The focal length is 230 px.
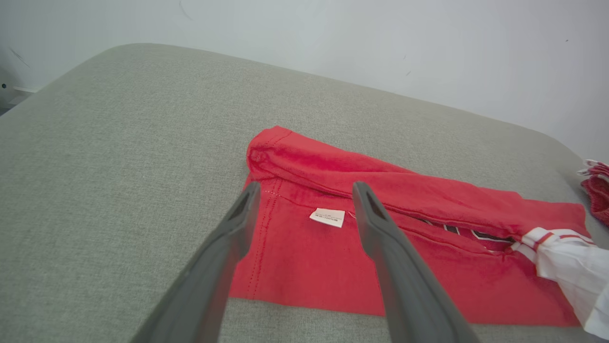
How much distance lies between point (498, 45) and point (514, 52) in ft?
0.186

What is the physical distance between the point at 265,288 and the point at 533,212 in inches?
11.29

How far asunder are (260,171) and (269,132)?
37 millimetres

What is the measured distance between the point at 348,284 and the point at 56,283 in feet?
0.658

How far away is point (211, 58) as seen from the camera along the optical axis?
15.66 inches

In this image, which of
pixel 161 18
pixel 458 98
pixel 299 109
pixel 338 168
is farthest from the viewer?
pixel 458 98

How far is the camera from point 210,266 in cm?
6.7

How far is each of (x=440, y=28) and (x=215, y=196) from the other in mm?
642

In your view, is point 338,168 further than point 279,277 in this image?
Yes

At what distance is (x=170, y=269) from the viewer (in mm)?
162

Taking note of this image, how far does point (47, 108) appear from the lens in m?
0.242

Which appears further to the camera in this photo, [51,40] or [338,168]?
[51,40]

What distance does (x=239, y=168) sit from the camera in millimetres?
225

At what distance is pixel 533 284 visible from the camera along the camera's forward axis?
0.669 feet

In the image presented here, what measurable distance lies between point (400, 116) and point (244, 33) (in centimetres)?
41.6

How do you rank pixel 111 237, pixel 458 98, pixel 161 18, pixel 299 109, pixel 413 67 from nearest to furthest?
1. pixel 111 237
2. pixel 299 109
3. pixel 161 18
4. pixel 413 67
5. pixel 458 98

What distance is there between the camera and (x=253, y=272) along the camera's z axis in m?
0.164

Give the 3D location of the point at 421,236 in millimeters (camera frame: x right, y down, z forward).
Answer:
(107, 63, 204)

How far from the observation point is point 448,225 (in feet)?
0.702

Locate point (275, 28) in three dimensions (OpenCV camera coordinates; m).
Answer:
(-0.061, -0.323, 0.539)

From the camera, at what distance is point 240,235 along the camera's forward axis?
81 mm

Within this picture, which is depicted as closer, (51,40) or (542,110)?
(51,40)

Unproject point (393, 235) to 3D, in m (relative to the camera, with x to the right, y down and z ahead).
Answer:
(0.029, 0.022, 0.072)
